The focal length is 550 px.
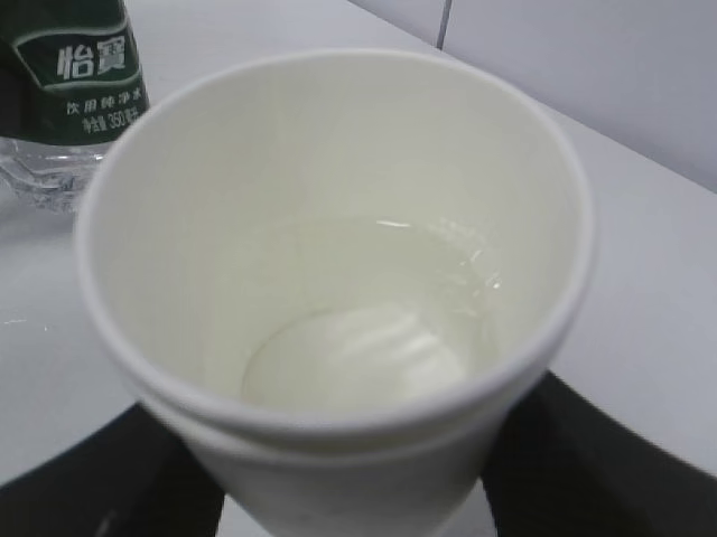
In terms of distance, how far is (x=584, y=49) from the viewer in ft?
1.289

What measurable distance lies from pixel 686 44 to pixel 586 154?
8.6 centimetres

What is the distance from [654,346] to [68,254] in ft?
0.881

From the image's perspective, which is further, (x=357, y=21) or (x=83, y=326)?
(x=357, y=21)

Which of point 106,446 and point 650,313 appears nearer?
point 106,446

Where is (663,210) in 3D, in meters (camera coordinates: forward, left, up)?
(0.335, -0.183, 0.023)

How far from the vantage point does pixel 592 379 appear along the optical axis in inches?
8.84

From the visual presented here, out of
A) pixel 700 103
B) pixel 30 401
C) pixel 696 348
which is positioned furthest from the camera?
pixel 700 103

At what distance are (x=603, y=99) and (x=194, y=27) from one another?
363 mm

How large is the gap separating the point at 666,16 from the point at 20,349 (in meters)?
0.388

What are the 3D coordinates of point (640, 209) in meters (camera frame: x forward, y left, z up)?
(0.333, -0.168, 0.023)

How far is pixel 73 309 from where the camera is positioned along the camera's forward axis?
231 millimetres

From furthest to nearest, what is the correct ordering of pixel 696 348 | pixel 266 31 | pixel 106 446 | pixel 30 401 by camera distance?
pixel 266 31
pixel 696 348
pixel 30 401
pixel 106 446

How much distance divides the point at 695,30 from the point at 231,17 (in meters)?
0.404

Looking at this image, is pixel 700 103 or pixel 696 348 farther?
pixel 700 103

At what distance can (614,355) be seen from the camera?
237mm

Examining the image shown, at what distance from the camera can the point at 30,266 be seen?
24.9cm

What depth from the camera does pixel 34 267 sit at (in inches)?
9.80

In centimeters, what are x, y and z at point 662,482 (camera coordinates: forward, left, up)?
(6.6, -3.6, -2.8)

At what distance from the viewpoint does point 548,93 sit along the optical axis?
16.93 inches

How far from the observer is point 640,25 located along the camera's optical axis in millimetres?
356

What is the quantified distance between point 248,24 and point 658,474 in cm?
54.8

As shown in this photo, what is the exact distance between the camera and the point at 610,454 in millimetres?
71
